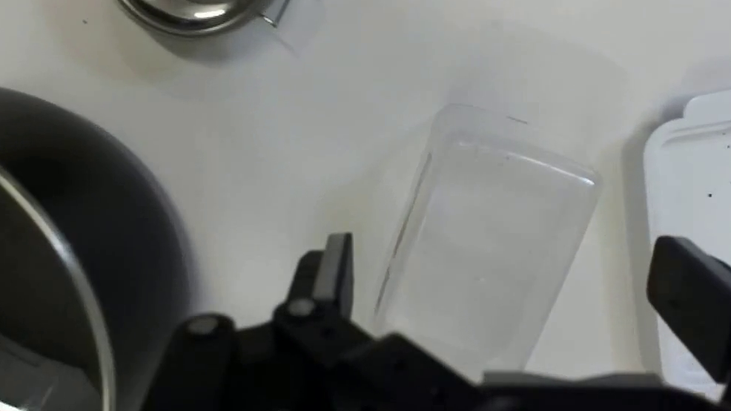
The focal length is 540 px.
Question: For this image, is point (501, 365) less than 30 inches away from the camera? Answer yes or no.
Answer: yes

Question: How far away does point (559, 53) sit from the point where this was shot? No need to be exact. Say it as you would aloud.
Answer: twelve inches

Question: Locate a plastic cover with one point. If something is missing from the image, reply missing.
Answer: (489, 244)

